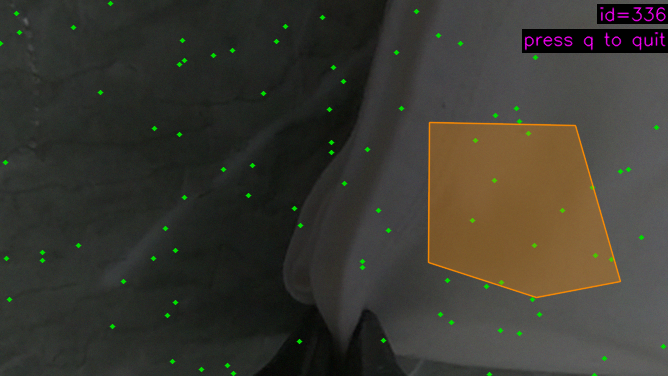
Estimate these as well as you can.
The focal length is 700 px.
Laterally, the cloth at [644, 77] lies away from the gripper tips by 5.9 centimetres to the right.
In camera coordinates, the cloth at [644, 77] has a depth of 13.7 centimetres.
